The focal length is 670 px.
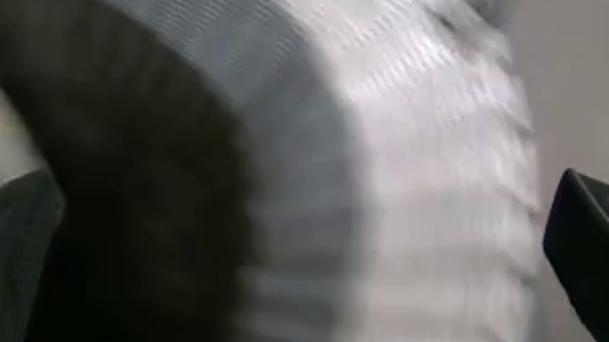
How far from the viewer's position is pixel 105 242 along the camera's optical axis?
26.39 inches

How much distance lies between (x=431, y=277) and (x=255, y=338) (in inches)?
7.84

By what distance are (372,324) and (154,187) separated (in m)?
0.329

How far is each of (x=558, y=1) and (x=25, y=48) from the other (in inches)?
30.74

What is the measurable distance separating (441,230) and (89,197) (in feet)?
1.328

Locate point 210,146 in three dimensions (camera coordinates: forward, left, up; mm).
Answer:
(648, 93, 23)

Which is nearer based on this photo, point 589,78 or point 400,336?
point 400,336

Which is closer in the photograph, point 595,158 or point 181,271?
point 181,271

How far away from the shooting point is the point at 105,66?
2.109 ft

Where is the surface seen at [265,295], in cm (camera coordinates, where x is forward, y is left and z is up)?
(56.7, 3.4, -10.9)

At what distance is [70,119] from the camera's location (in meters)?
0.671

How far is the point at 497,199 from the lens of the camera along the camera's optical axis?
0.378 m

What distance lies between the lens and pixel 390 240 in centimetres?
45.3

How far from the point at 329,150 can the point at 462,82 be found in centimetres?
14.8

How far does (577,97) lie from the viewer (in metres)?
0.980

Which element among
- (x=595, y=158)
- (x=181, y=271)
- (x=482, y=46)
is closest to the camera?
(x=482, y=46)

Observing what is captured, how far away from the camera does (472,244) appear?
38.6 centimetres

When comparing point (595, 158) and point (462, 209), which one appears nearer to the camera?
point (462, 209)

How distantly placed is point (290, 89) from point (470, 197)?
193 mm

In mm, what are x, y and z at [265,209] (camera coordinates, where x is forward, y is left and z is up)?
(597, 36, -36)

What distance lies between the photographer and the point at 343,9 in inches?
17.46

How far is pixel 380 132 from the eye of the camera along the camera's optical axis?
464 mm

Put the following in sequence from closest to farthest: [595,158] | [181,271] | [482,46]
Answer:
1. [482,46]
2. [181,271]
3. [595,158]
